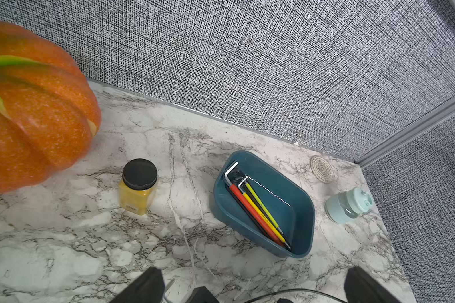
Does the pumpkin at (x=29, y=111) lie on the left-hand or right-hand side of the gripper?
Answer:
Left
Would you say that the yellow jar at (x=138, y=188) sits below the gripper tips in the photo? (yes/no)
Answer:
No
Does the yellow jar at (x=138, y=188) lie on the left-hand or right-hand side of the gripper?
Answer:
Left
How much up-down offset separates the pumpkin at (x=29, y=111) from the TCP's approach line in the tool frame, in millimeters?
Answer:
Up 43 millimeters
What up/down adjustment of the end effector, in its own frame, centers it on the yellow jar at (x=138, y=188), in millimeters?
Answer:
Down 55 millimeters
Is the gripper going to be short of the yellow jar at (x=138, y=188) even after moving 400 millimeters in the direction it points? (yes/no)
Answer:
No
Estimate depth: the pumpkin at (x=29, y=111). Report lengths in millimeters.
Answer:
218 millimeters
